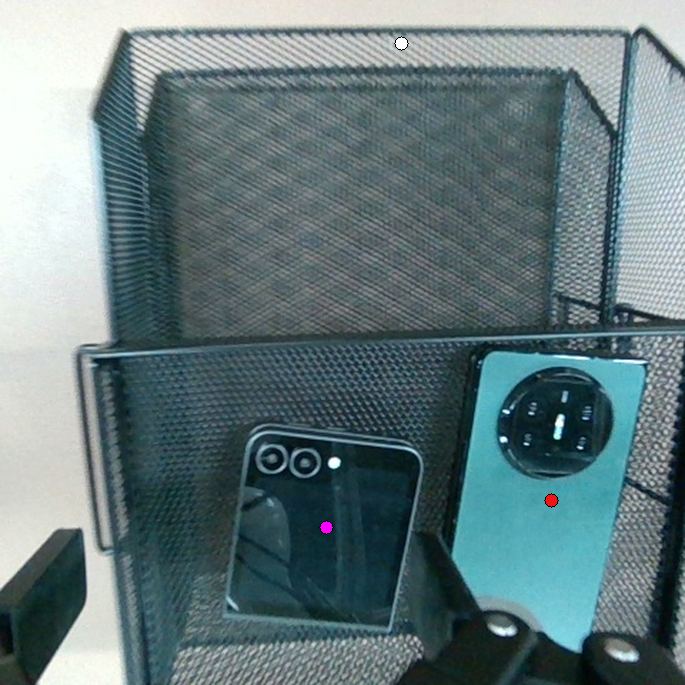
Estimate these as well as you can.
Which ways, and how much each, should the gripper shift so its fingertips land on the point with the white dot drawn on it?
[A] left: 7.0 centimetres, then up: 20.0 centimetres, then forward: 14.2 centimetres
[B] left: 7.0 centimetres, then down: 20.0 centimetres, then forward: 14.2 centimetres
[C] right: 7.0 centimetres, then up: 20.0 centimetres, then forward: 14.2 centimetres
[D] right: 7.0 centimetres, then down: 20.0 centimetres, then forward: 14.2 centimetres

C

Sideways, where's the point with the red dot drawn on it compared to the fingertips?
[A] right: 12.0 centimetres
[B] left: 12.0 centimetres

A

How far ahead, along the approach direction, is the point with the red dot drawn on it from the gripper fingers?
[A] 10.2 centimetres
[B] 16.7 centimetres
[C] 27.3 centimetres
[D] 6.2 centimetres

D

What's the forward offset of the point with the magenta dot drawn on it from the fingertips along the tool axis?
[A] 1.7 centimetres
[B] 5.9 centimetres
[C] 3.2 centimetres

B

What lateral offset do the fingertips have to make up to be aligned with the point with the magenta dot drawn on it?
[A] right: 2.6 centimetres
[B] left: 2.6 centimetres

A

